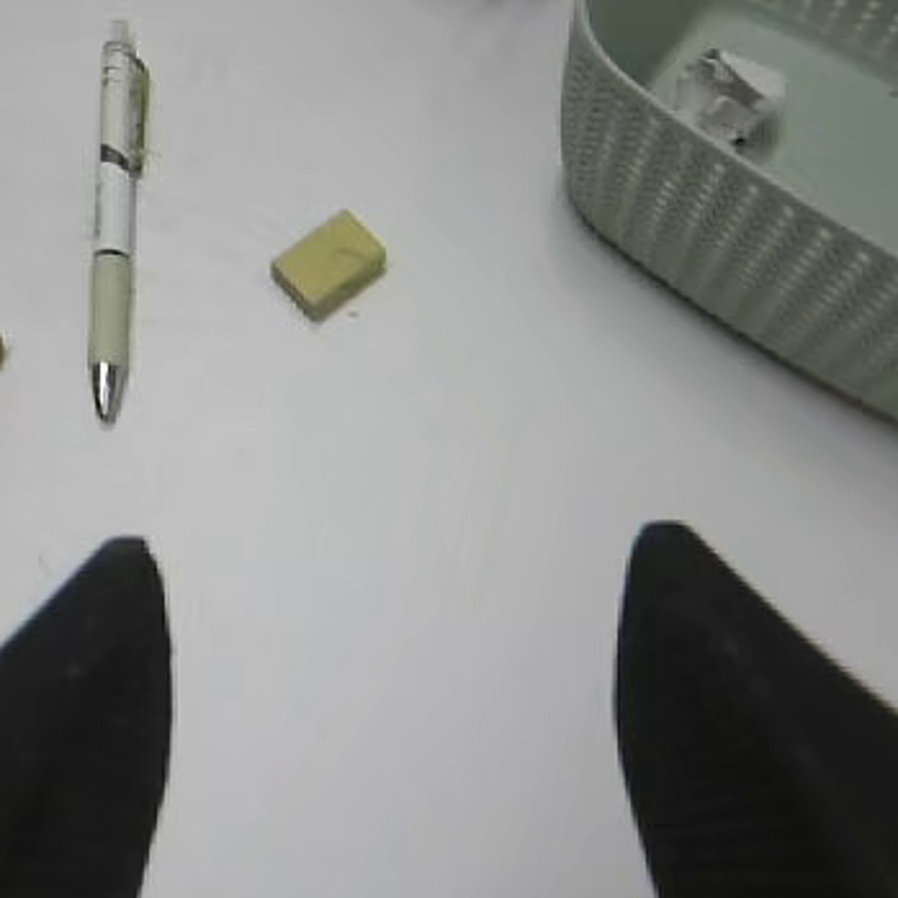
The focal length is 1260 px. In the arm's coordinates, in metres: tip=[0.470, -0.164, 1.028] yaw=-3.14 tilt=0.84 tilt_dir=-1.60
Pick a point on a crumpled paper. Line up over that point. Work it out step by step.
Crumpled paper: at (732, 83)
Spot straight below the gripper: (348, 821)
Error right in the image ~ 0.123 m
Error up in the image ~ 0.227 m
Image right, in the arm's axes = (cos(yaw), sin(yaw)) = (cos(-3.14), sin(-3.14)) = (-1.000, -0.002)
Image up, in the arm's axes = (-sin(yaw), cos(yaw)) = (0.002, -1.000)
Move = error right * image right + error up * image up = 0.123 * (-1.000, -0.002) + 0.227 * (0.002, -1.000) = (-0.123, -0.227) m
Goal = tip + move = (0.470, -0.164) + (-0.123, -0.227) = (0.347, -0.391) m
Length of the move = sqrt((-0.123)**2 + (-0.227)**2) = 0.258 m
Lined up to begin with (within 0.02 m)? 0.258 >= 0.02, so no
